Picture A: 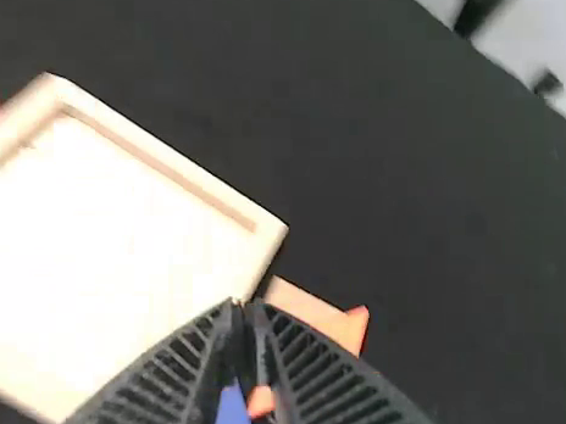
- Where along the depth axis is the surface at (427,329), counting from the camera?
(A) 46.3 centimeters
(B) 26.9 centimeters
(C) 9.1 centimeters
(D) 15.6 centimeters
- (B) 26.9 centimeters
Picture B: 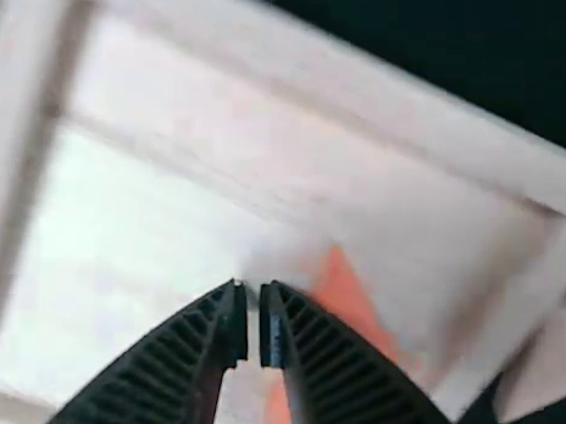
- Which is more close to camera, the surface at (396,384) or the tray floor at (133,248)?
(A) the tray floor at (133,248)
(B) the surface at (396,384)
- (B) the surface at (396,384)
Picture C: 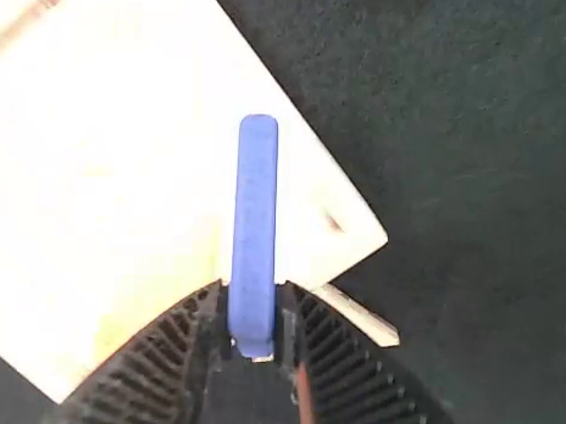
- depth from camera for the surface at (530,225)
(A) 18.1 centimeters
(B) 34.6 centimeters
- (A) 18.1 centimeters
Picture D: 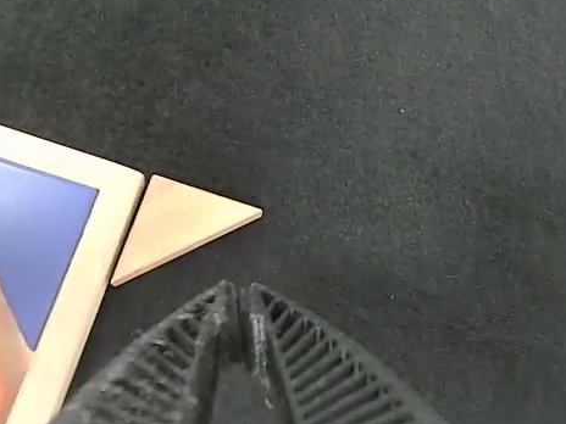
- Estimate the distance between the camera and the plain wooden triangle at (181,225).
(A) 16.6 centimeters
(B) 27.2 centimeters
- (A) 16.6 centimeters
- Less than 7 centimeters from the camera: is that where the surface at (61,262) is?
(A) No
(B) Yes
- (A) No
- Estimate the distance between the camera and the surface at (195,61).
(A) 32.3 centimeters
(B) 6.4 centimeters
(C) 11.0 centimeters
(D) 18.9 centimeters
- (D) 18.9 centimeters
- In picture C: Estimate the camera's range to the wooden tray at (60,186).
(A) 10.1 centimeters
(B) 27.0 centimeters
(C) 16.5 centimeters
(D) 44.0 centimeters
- (C) 16.5 centimeters
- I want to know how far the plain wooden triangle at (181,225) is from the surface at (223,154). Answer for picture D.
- 3.0 centimeters.
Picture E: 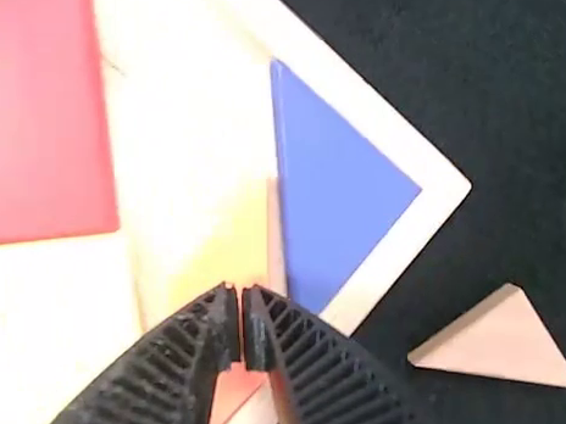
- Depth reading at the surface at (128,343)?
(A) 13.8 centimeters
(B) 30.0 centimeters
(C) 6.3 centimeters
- (A) 13.8 centimeters
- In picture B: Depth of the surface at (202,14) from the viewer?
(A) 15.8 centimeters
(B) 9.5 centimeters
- (B) 9.5 centimeters
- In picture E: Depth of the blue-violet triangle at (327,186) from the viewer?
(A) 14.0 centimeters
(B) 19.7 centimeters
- (A) 14.0 centimeters
